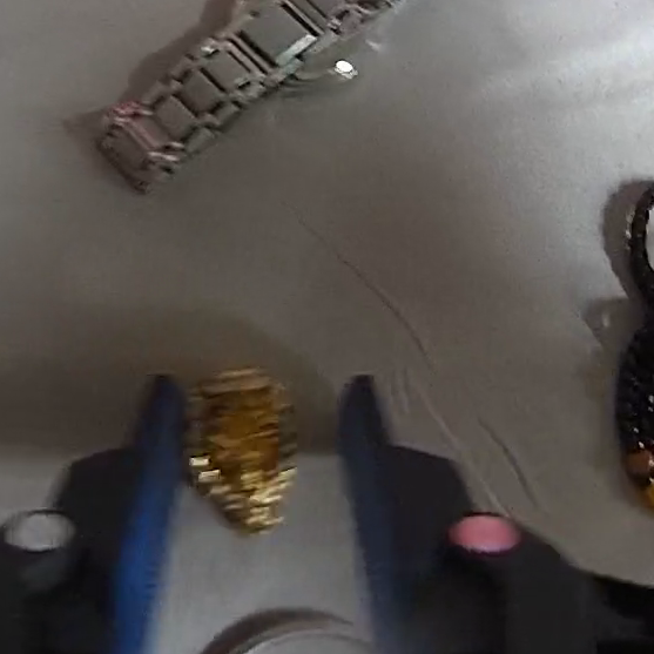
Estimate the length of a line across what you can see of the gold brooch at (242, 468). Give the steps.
True size ≈ 2.9 cm
Endpoints: (242, 369), (242, 530)
Size in pixels = 530 − 369 = 161 px
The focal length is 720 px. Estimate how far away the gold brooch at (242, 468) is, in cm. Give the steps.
Depth = focal length × true size ÷ size in pixels = 720 × 2.9 ÷ 161 = 13.0 cm
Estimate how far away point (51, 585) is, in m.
0.071
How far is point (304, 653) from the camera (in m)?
0.112
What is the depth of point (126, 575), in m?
0.074
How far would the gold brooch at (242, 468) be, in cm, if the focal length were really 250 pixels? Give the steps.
Depth = focal length × true size ÷ size in pixels = 250 × 2.9 ÷ 161 = 4.5 cm
